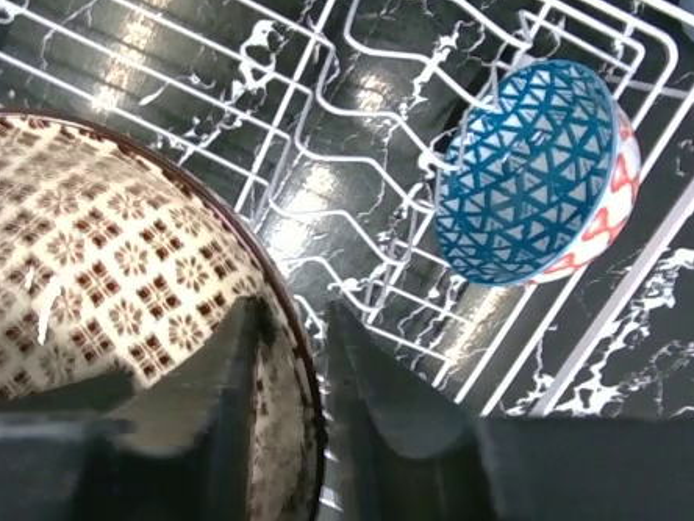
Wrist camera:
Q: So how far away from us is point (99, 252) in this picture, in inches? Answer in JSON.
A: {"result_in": 6.2}
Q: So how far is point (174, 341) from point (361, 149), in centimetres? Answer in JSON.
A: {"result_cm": 25.3}
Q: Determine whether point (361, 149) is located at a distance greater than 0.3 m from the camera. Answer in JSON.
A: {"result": true}
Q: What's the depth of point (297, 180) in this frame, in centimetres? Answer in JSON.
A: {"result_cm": 39.6}
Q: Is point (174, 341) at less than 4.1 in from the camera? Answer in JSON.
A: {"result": false}
